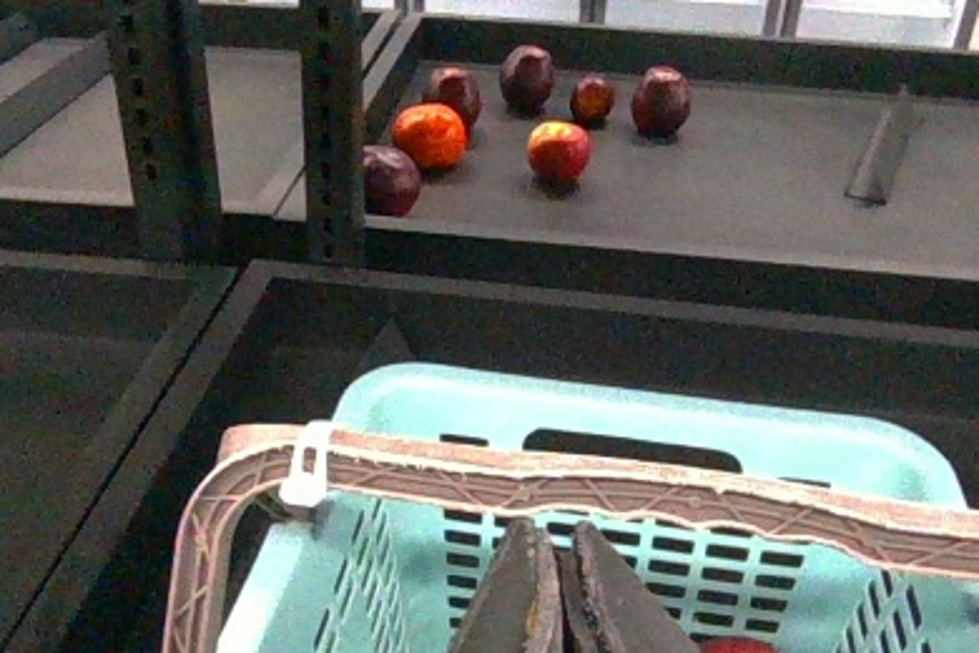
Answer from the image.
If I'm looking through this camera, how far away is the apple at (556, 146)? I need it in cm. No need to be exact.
118 cm
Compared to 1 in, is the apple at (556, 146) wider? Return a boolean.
True
